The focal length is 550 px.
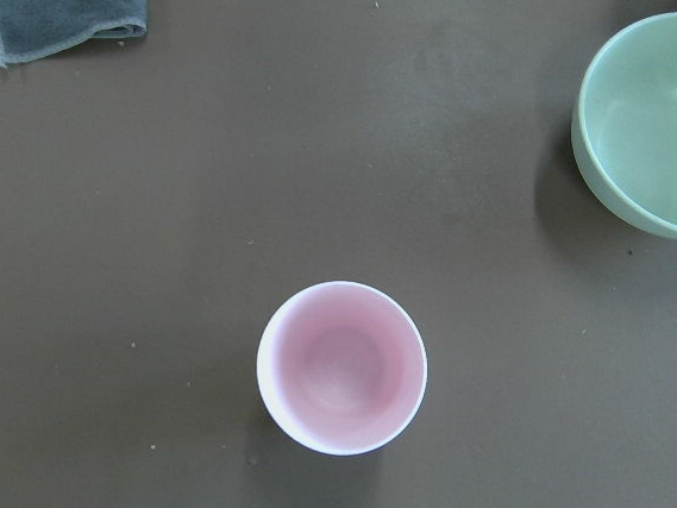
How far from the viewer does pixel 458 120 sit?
1.190ft

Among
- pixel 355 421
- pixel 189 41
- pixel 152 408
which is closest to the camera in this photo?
pixel 355 421

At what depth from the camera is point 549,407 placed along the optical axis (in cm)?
32.4

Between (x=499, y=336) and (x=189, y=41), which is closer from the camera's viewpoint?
(x=499, y=336)

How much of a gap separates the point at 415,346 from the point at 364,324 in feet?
0.207

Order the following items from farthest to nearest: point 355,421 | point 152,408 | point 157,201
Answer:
1. point 157,201
2. point 152,408
3. point 355,421

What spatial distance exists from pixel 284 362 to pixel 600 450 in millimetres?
188

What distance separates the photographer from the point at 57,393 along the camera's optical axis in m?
0.332

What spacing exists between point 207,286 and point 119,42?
18.8cm

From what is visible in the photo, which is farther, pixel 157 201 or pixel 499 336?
pixel 157 201

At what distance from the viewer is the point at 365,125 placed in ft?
1.193

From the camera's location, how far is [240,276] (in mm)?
344

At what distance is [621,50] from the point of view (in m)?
0.316

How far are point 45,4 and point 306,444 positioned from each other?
0.350 metres

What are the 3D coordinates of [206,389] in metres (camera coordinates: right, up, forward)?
(-0.079, -0.081, 0.331)

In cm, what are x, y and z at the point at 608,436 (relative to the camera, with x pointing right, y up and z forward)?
(15.5, -10.5, 32.0)

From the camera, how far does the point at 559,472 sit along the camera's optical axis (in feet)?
1.038

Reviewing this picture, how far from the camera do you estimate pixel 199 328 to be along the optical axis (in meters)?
0.338

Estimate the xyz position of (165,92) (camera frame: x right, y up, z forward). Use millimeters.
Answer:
(-118, 111, 372)

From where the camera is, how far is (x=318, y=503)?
0.316 m

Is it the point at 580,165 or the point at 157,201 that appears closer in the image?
the point at 580,165

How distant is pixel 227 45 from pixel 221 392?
23.3cm

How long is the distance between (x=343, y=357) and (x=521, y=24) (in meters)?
0.256
